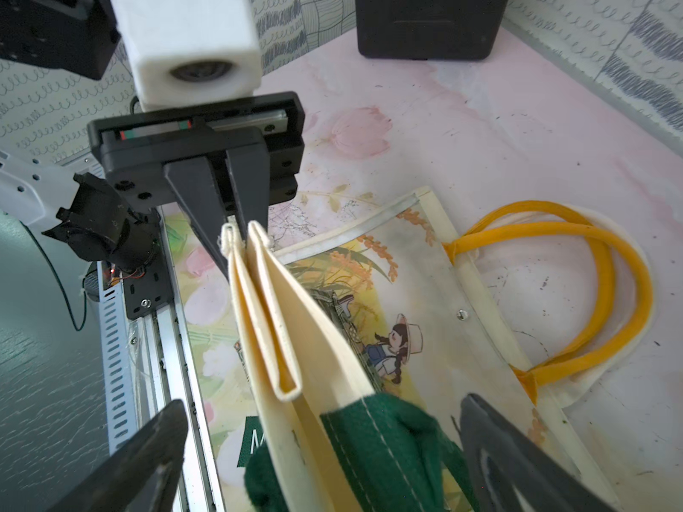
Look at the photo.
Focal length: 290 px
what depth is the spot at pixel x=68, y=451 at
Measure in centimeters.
About 35.1 centimeters
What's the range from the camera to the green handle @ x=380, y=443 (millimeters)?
About 91 millimeters
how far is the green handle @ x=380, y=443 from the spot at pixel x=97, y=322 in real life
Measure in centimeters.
About 50.7 centimeters
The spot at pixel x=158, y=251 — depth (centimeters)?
About 44.5 centimeters
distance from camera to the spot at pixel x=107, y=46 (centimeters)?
About 15.8 centimeters
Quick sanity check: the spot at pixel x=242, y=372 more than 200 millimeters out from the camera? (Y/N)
Y
